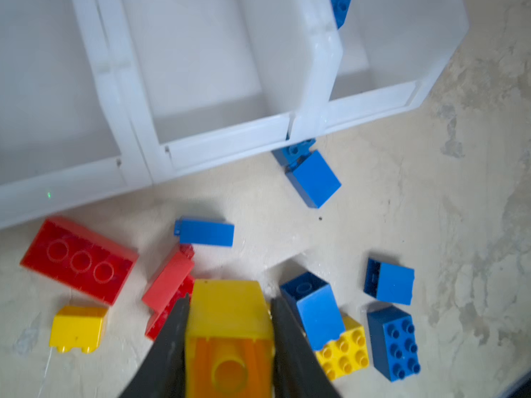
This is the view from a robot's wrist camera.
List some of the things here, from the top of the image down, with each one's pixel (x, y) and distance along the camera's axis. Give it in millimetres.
1. blue toy block: [290, 157], 201 mm
2. blue toy block: [313, 180], 207 mm
3. blue toy block: [189, 230], 168 mm
4. red toy block: [63, 251], 162 mm
5. blue toy block: [385, 282], 216 mm
6. red toy block: [165, 283], 163 mm
7. blue toy block: [311, 299], 184 mm
8. red toy block: [157, 320], 169 mm
9. blue toy block: [394, 347], 208 mm

